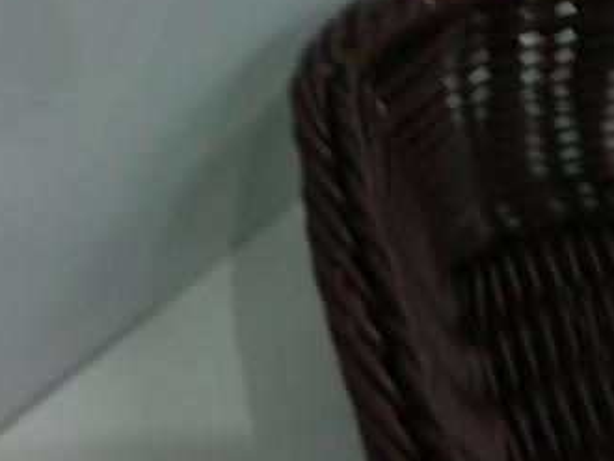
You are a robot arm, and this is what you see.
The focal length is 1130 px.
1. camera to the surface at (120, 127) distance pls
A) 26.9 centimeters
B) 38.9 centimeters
A) 26.9 centimeters
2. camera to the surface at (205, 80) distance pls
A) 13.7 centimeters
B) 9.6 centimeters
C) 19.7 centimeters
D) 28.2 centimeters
D) 28.2 centimeters
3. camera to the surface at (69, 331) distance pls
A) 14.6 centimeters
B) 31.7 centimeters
B) 31.7 centimeters
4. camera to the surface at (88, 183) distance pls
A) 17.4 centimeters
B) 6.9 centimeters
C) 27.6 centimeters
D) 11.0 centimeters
C) 27.6 centimeters
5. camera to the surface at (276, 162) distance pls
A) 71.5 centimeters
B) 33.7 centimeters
B) 33.7 centimeters
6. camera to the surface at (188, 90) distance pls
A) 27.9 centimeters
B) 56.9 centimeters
A) 27.9 centimeters
